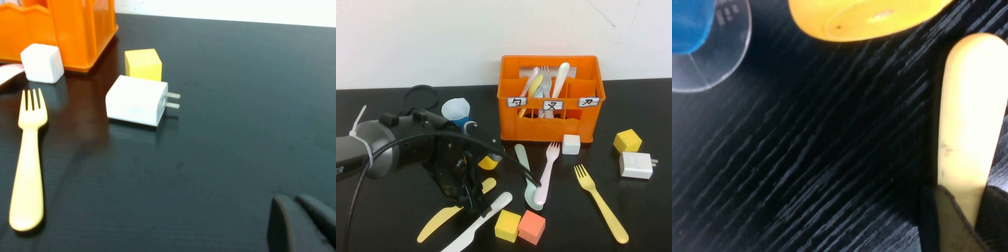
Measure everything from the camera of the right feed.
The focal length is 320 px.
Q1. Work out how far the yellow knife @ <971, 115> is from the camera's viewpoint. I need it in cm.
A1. 10.2 cm.

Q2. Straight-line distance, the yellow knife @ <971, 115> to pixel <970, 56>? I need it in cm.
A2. Looks like 1.8 cm.

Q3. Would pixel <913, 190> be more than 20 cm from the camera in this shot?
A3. No.

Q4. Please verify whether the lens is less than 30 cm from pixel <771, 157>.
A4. Yes.

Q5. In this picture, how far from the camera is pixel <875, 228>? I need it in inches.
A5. Pixel <875, 228> sits about 5.0 in away.

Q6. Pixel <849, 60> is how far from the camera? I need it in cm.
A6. The camera is 11.4 cm from pixel <849, 60>.

